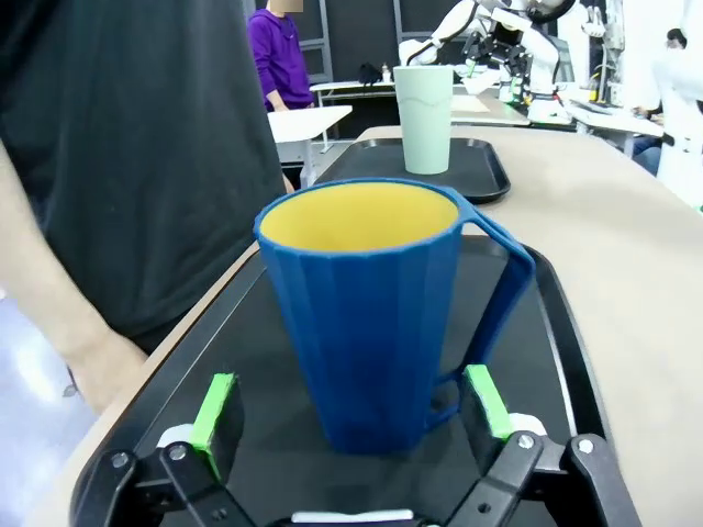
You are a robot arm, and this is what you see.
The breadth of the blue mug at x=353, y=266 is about 0.098 m.
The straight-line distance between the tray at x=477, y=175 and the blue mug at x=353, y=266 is 0.493 m.
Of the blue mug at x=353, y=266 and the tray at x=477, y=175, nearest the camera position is the blue mug.
